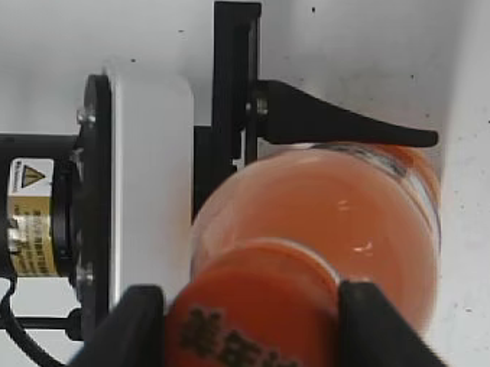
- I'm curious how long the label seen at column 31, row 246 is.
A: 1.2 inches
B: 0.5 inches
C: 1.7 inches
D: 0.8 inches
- C
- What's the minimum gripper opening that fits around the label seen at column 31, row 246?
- 0.6 inches.
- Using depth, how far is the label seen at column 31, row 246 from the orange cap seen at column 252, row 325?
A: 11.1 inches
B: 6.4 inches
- B
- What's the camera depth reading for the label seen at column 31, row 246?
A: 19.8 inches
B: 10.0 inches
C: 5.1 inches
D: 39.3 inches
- B
